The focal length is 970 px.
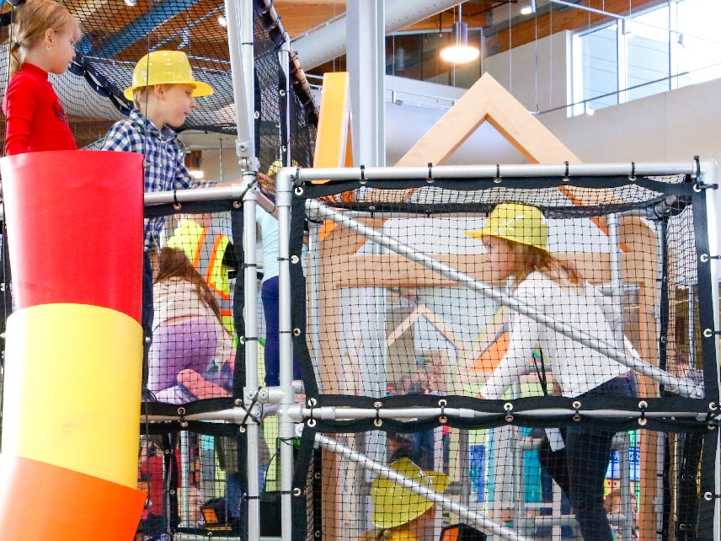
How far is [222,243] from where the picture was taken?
3.52 m

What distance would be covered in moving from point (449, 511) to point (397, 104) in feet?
38.5

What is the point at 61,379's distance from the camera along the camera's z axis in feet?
9.58

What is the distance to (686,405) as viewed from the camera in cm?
310

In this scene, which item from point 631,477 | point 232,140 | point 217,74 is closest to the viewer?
point 631,477

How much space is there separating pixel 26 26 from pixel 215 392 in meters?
1.48

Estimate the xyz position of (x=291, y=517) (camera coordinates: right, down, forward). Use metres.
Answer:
(-0.23, 0.81, 3.21)

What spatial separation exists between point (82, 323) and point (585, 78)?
14468 mm

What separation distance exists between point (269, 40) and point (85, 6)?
0.97m

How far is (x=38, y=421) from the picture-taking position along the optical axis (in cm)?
290

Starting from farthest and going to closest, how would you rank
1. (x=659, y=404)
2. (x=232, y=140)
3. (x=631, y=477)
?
1. (x=232, y=140)
2. (x=631, y=477)
3. (x=659, y=404)

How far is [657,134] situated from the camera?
1428cm

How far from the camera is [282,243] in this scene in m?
3.28

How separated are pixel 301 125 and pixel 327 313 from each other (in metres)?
2.89

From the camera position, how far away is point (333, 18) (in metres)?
15.1

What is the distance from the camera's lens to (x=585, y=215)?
11.4 feet

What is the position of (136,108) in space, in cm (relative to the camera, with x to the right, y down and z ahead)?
(-91, -66, 397)

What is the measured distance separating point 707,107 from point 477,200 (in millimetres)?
10887

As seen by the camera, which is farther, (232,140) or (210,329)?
(232,140)

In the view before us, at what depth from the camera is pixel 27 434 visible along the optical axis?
114 inches

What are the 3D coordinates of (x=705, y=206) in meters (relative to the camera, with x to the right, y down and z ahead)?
(1.13, -0.21, 3.14)

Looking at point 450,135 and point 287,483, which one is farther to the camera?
point 450,135

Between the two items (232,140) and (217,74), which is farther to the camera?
(232,140)
